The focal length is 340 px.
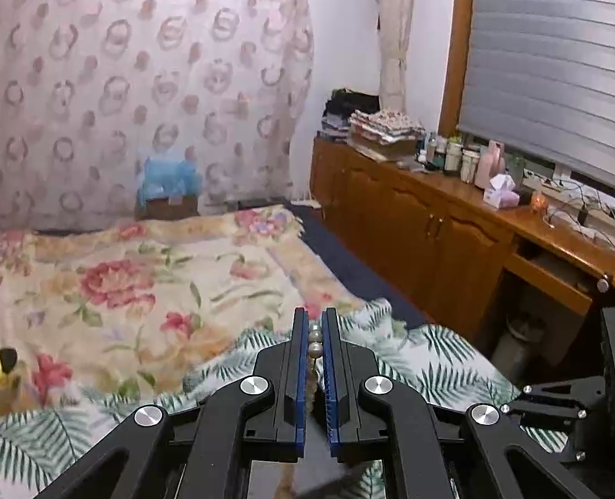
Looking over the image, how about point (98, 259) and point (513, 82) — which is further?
point (513, 82)

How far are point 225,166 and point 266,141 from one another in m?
0.307

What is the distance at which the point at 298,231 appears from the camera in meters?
1.445

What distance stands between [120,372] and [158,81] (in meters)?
1.634

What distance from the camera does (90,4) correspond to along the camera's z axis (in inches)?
47.68

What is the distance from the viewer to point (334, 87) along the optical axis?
7.086 feet

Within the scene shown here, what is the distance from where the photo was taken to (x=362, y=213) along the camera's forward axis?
77.28 inches

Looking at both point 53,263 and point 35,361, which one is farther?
point 53,263

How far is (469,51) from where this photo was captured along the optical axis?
5.185 feet

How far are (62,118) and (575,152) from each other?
2658 millimetres

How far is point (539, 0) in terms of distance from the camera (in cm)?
108.8

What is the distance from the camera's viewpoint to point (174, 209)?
1769mm

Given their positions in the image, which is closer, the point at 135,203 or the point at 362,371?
the point at 362,371

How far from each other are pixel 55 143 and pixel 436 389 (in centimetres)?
206.8

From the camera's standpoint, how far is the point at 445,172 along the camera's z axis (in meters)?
1.720

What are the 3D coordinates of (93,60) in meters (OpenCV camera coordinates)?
(-1.182, -1.012, 1.384)

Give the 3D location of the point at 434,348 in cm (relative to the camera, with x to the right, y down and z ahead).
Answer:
(19.2, 15.2, 47.9)
